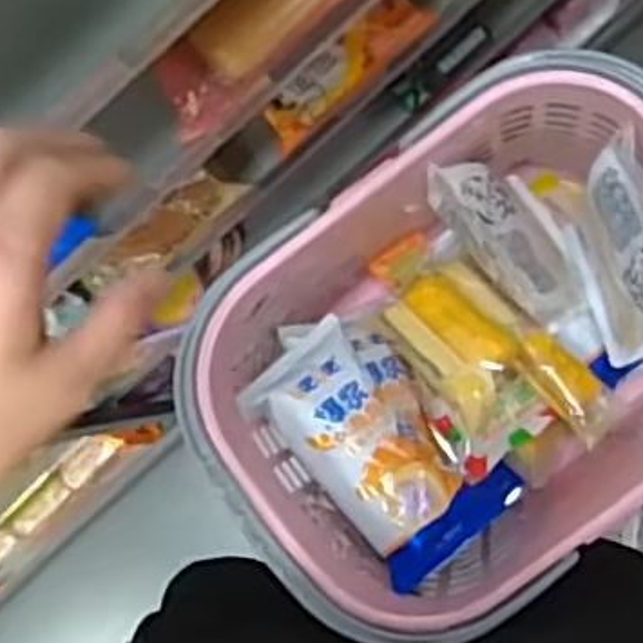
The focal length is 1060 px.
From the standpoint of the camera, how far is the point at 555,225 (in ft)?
2.951

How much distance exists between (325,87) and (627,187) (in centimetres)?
26.5

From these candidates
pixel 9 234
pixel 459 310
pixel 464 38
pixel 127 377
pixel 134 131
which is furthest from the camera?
pixel 127 377

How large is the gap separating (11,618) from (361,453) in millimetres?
1043

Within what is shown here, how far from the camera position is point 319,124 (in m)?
0.897

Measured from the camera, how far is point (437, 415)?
0.899 meters

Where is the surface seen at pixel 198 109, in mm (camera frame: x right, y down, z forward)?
(-77, -136, 709)

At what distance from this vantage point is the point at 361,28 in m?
0.870

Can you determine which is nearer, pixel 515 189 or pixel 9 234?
pixel 9 234

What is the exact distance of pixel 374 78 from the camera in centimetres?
89.1

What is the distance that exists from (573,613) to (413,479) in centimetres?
16.3

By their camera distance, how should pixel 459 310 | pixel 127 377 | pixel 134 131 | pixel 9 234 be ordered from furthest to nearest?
pixel 127 377 > pixel 459 310 > pixel 134 131 > pixel 9 234

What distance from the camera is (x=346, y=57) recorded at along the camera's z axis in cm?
87.1

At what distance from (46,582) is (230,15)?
1.215 metres

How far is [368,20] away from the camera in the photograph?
0.872 metres

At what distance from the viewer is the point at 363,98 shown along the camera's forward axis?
2.971 feet

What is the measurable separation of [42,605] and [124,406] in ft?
2.015

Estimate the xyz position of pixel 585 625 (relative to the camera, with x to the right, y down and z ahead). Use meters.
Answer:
(0.180, 0.209, 0.704)

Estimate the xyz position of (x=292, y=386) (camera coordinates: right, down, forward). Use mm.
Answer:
(-21, 49, 815)

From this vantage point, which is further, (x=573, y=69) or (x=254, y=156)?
(x=254, y=156)

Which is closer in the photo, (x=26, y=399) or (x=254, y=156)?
(x=26, y=399)

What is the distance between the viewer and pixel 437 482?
2.658ft

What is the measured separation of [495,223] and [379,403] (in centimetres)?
16.5
